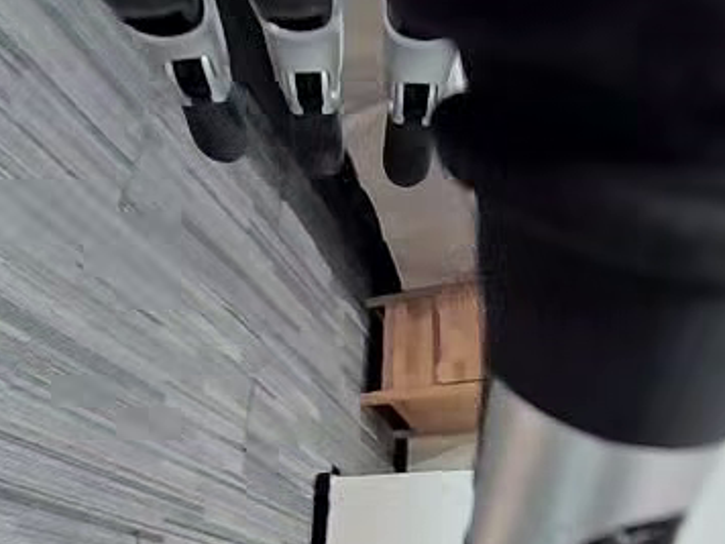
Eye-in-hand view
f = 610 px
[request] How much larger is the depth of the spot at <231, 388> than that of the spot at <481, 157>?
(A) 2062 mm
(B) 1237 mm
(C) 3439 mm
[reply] B
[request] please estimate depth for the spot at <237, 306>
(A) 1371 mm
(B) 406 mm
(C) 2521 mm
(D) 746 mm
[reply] A
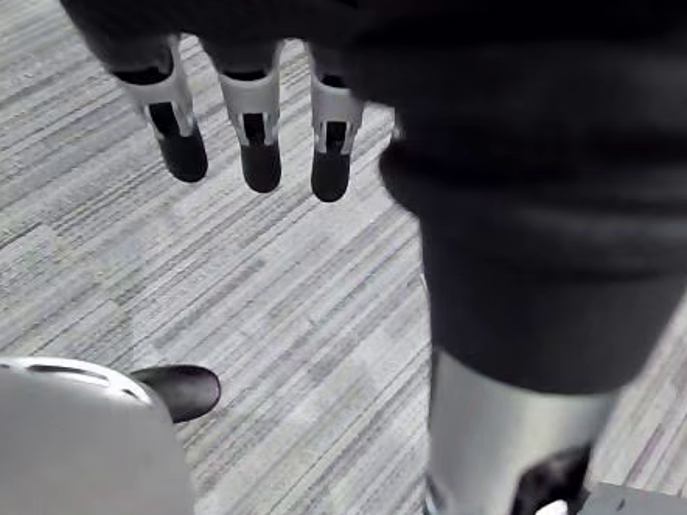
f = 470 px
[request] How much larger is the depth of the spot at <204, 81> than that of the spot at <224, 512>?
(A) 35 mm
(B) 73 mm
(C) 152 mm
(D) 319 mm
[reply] C
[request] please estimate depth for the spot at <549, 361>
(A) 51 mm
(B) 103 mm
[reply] B
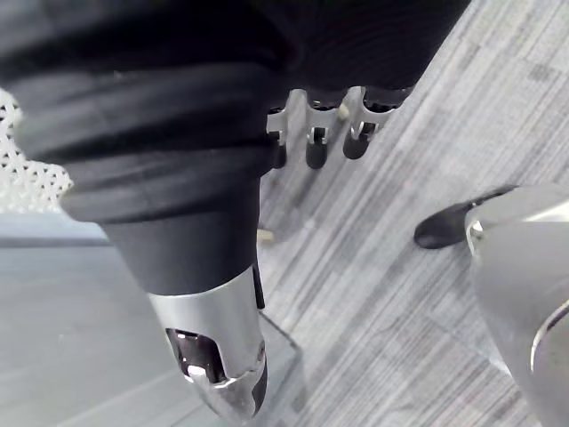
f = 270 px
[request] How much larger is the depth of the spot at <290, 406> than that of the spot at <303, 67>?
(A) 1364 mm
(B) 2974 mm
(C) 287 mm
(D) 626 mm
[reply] D
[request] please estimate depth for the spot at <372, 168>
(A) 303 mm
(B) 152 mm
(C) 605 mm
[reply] C
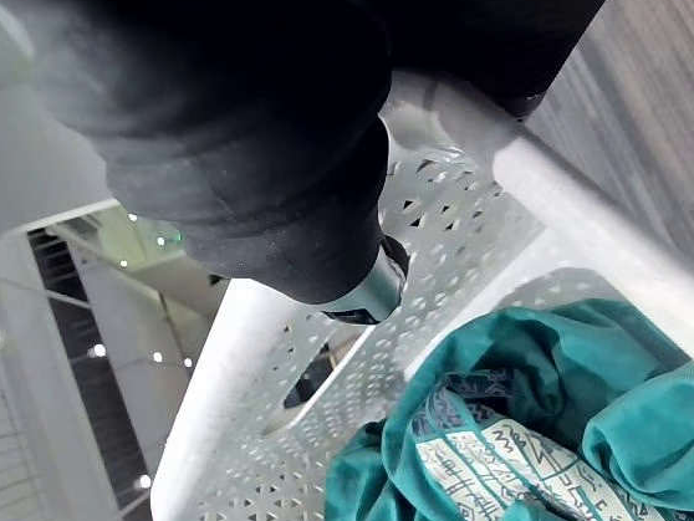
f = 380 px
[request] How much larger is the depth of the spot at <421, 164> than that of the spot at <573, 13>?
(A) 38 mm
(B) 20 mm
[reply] A
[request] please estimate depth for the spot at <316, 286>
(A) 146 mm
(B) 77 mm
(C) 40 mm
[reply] B
